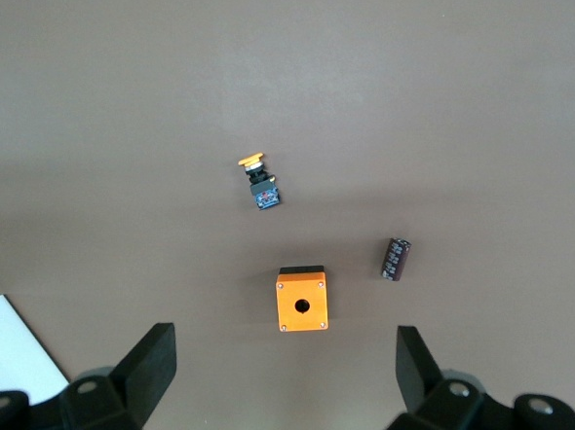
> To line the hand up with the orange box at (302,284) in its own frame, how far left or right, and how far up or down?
Move 0.3 cm left and 10.9 cm down.
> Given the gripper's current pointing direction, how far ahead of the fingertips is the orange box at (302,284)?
Looks like 37.2 cm.
